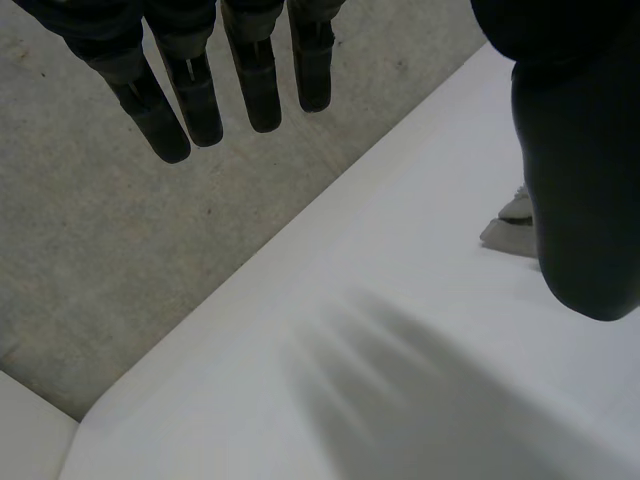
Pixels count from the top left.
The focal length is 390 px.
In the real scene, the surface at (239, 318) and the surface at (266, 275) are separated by 8 centimeters, point to point.
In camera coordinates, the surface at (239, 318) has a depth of 47 centimeters.
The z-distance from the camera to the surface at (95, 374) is 59 centimeters.
